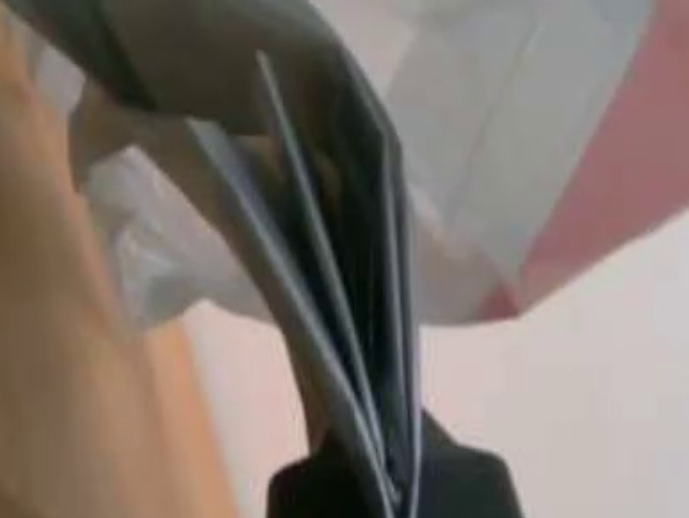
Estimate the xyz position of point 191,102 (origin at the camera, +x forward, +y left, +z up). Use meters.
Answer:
(0.131, 0.023, 0.018)

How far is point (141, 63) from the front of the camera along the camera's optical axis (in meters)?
0.13

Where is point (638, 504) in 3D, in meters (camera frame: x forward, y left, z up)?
(0.437, -0.148, -0.093)

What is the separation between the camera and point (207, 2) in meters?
0.12

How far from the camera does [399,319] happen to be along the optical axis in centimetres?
12.0

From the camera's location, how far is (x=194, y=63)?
5.06 inches

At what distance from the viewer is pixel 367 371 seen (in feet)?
0.39

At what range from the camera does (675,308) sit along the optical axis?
469 millimetres

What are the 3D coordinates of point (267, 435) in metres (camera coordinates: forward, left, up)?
(0.462, 0.042, -0.071)

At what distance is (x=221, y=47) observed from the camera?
12.6 cm

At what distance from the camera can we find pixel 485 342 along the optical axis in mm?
471

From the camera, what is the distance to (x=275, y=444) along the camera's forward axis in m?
0.46
